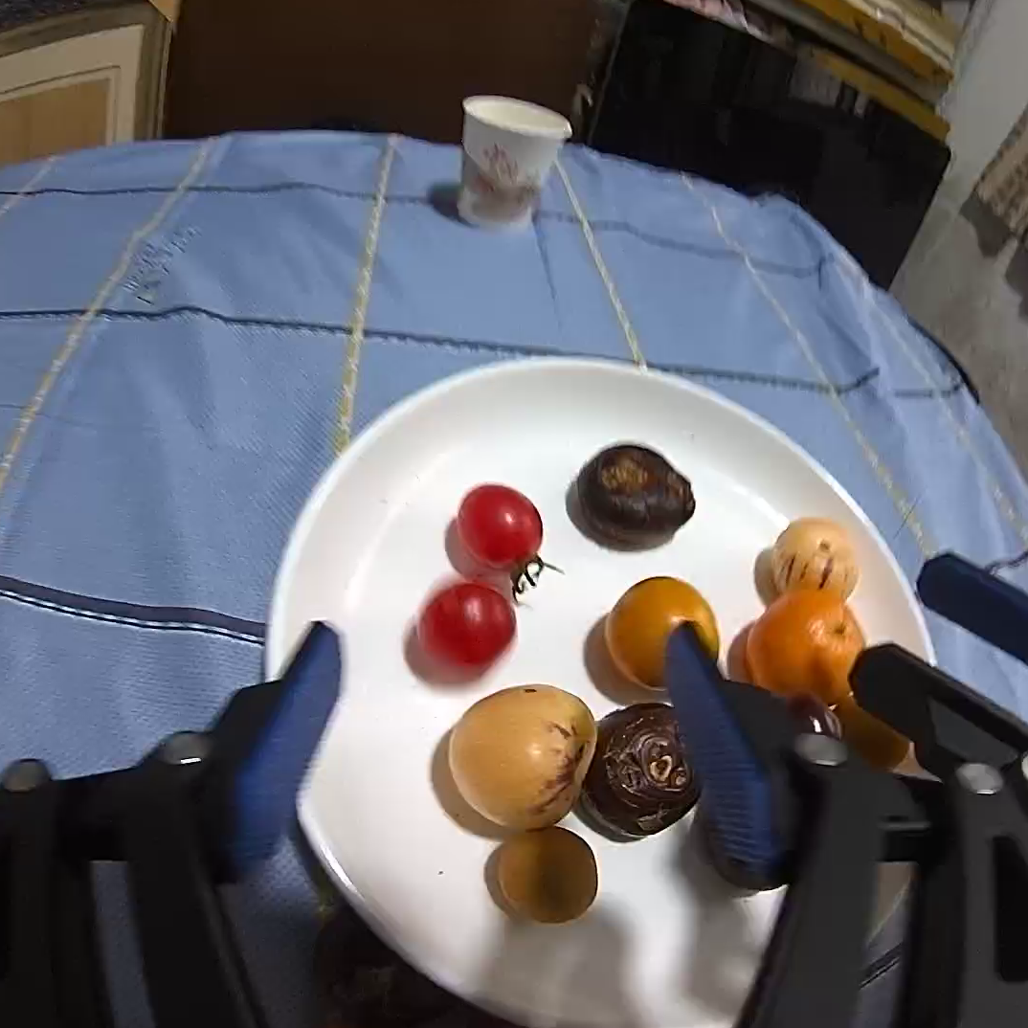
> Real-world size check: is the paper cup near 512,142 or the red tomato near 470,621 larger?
paper cup
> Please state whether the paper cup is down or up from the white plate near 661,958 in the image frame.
up
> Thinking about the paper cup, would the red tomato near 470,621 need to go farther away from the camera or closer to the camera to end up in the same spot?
farther
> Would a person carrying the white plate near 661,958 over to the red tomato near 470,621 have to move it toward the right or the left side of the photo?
left
